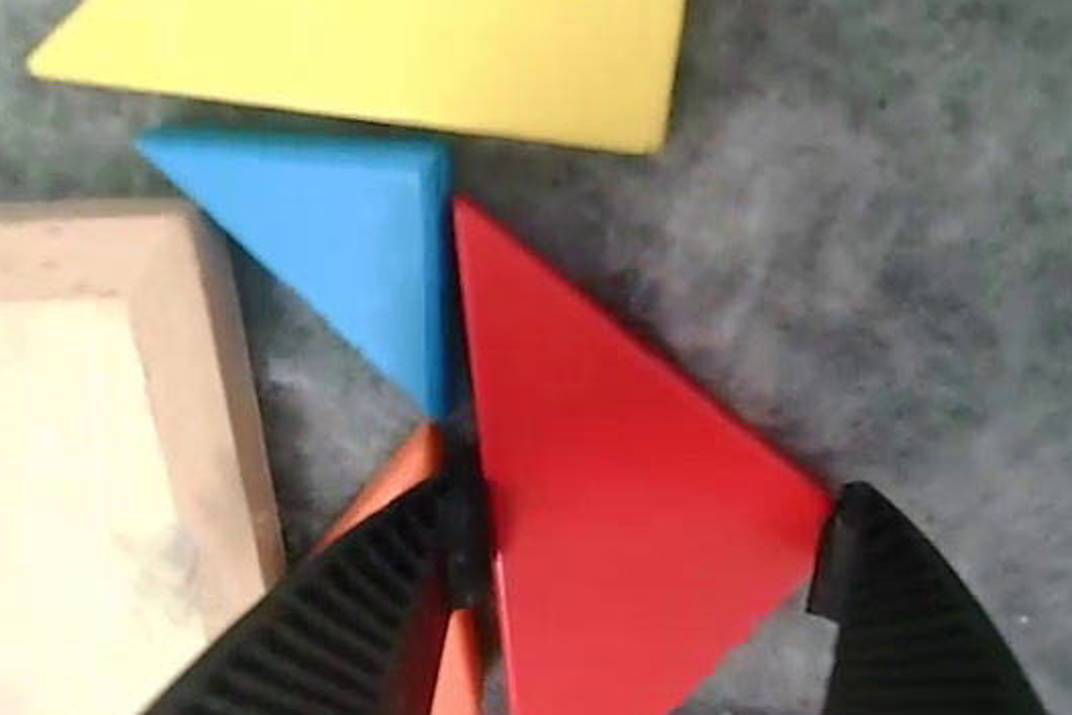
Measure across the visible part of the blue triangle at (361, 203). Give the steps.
Actual size ≈ 2.3 cm
Endpoints: (288, 284), (421, 138)
Size in the image = √((421 - 288)² + (284 - 138)²) = 197 px
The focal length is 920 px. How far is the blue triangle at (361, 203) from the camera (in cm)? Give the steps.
Depth = focal length · actual size / size in the image = 920 · 2.3 / 197 = 10.7 cm
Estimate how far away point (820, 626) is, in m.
0.13
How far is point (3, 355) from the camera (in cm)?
11.6
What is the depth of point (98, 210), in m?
0.10
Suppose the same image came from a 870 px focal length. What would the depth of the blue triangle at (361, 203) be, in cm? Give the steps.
Depth = focal length · actual size / size in the image = 870 · 2.3 / 197 = 10.2 cm
